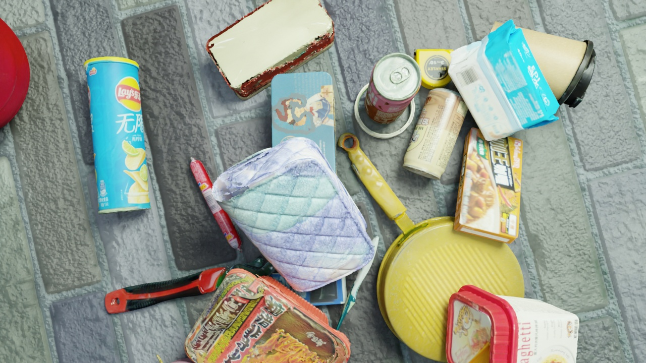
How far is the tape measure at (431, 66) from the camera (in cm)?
65.8
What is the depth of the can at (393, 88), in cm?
58.5
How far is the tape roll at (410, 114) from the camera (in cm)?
66.6
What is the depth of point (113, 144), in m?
0.61
